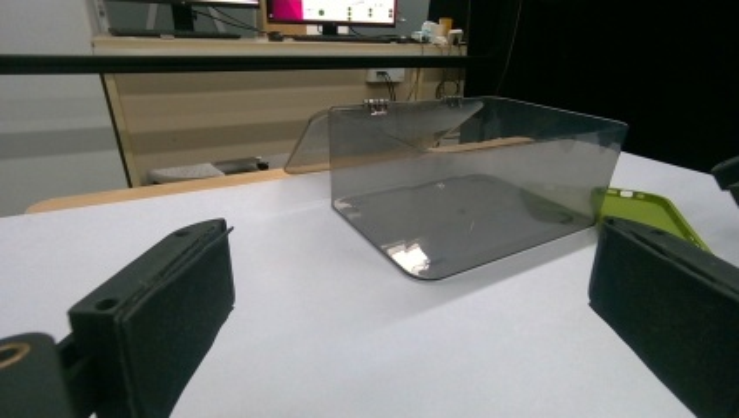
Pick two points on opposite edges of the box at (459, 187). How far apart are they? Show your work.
Real size ≈ 25.4 cm
Opposite edges: (332, 193), (609, 181)
Size in pixels = √((609 - 332)² + (193 - 181)²) = 277 px
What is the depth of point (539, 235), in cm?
32.0
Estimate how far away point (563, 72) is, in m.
1.48
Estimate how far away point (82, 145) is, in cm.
118.0
